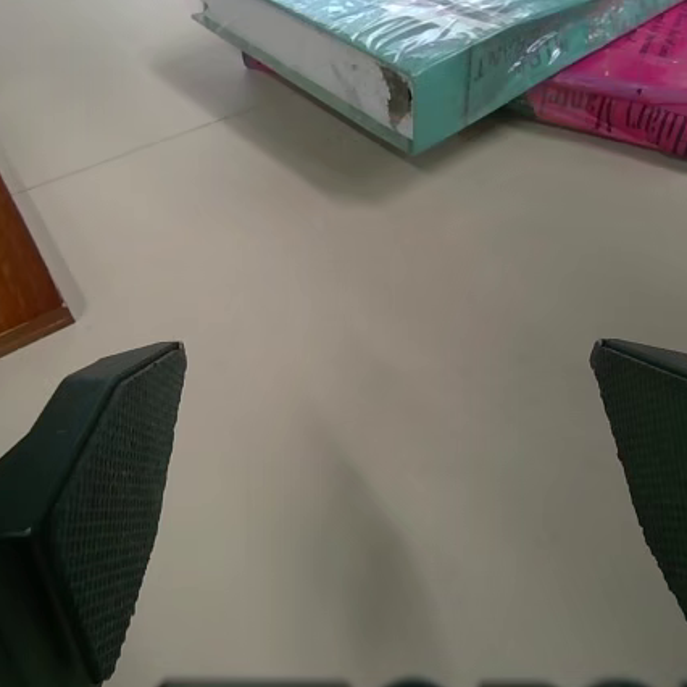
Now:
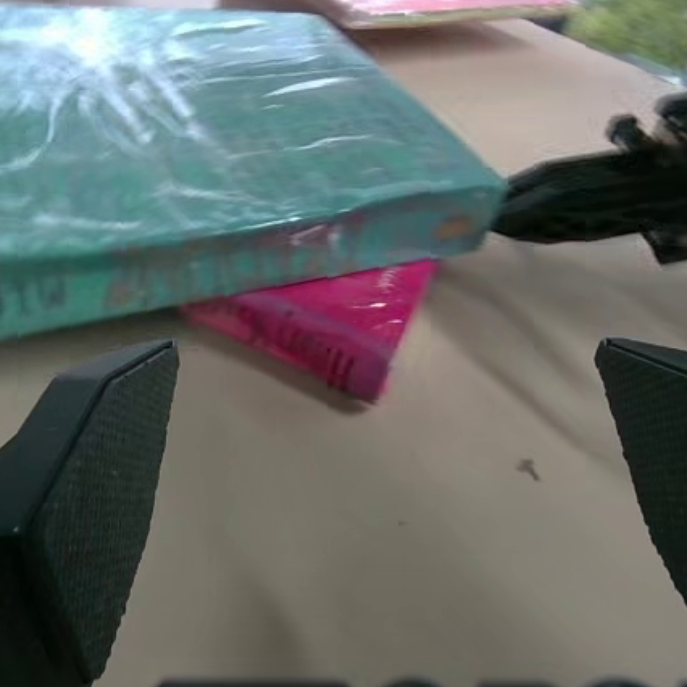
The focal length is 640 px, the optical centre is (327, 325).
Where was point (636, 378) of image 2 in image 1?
on the gripper
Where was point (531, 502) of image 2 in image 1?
out of view
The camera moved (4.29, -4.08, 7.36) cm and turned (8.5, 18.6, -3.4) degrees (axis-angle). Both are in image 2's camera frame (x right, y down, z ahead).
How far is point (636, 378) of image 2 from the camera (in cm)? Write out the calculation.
In image 1: it moves with the camera, so can't triangulate
Estimated depth ≈ 9.5 cm
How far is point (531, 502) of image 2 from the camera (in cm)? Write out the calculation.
In image 1: out of view, so can't triangulate
Estimated depth ≈ 19.0 cm
